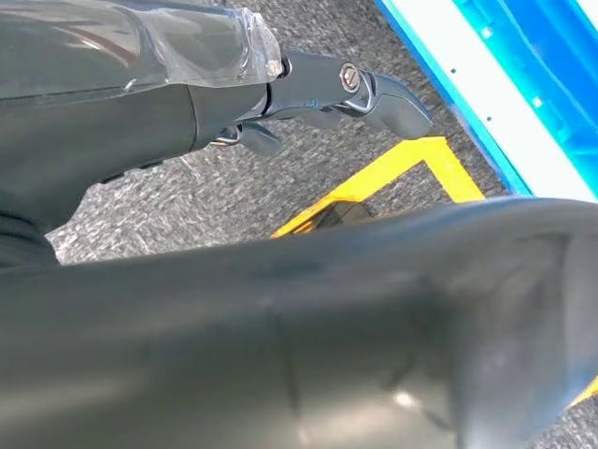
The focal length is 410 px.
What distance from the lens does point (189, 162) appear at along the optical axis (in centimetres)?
63.6

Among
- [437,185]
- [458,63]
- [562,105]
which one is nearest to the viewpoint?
[562,105]

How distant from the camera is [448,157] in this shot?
564 millimetres

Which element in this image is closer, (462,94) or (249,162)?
(462,94)

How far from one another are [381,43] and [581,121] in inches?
15.30

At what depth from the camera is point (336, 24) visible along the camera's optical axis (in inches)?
22.24

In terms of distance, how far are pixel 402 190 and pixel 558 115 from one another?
35.5cm

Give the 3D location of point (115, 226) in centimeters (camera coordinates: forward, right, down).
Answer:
(67.5, -29.8, 0.4)

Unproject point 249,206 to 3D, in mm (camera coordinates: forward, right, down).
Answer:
(630, -76, -28)

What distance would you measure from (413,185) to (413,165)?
30mm

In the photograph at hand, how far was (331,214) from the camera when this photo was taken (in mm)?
592

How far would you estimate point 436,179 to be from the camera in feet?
1.879

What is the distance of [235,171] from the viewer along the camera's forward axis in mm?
625

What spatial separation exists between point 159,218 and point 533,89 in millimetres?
565

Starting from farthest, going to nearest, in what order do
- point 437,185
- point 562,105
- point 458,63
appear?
point 437,185 → point 458,63 → point 562,105

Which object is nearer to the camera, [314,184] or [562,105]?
[562,105]

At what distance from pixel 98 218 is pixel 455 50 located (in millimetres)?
592

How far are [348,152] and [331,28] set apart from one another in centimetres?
17.4

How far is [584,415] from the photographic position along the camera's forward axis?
1.922 feet

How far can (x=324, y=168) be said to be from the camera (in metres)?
0.600

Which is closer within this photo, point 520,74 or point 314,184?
point 520,74

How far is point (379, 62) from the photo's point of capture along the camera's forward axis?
0.563 meters

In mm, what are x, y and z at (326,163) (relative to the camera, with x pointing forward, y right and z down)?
(598, 42, -90)
